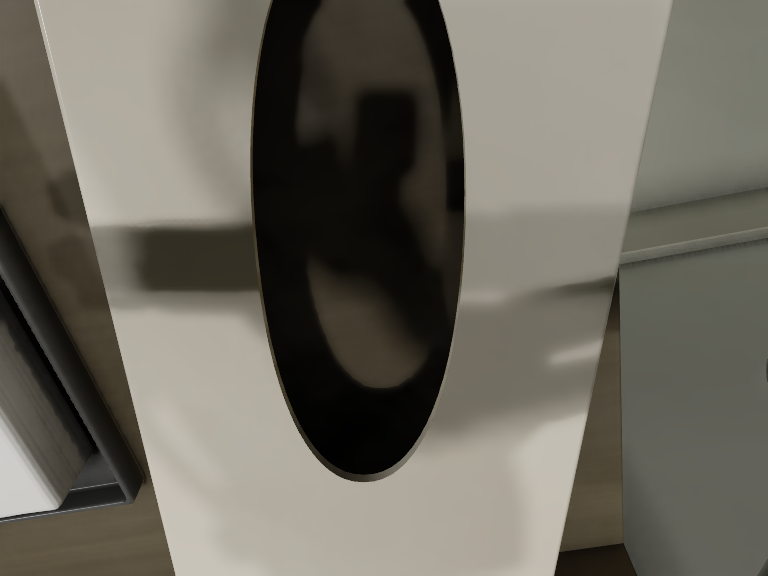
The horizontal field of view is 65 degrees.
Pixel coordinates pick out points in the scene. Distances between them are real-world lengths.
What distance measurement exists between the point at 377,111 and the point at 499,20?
0.063 meters

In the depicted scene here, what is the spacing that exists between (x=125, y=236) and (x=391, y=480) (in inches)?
3.97

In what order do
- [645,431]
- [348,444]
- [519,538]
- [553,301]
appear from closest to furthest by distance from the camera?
[553,301] → [519,538] → [348,444] → [645,431]

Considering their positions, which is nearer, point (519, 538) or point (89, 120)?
point (89, 120)

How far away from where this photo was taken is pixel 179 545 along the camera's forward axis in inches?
7.50

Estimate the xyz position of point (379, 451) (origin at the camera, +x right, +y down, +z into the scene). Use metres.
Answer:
(-0.002, 0.065, 0.239)

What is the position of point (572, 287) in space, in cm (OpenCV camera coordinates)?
(4.7, 0.0, 14.8)

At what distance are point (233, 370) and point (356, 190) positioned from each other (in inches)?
2.67

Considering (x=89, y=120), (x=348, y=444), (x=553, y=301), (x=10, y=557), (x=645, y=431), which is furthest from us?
(x=645, y=431)

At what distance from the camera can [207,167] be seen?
0.133 m

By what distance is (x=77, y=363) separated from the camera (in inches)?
8.40

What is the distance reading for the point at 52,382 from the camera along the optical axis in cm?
21.3

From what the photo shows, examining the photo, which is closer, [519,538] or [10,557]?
[519,538]

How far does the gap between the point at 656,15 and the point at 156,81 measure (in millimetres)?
102

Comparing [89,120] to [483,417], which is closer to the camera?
[89,120]

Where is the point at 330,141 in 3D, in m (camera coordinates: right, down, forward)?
(-0.016, -0.044, 0.181)

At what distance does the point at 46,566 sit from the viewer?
10.64 inches

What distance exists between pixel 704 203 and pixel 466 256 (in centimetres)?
55.1

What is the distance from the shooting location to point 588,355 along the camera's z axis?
15.7 cm

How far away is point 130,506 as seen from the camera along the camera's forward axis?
0.253 m

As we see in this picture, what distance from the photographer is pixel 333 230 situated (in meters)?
0.194

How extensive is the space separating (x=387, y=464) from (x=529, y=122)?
160mm

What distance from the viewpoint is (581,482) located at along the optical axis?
0.248 meters
